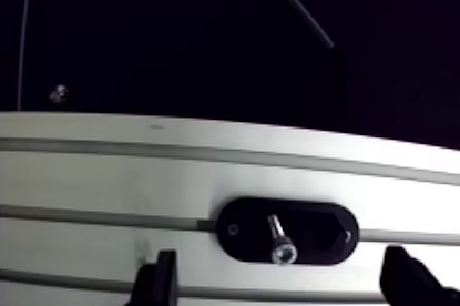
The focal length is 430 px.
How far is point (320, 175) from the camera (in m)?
0.30
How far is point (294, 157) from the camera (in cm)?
30.0
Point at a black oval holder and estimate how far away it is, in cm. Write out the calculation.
Location: (319, 224)
Endpoints: (215, 228), (358, 234)
Apparent size = sqrt((358 - 215)**2 + (234 - 228)**2) = 143 px
Physical size ~ 10.4 cm
Depth = focal length * physical size / apparent size = 430 * 10.4 / 143 = 31.3 cm
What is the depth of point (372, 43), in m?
0.29
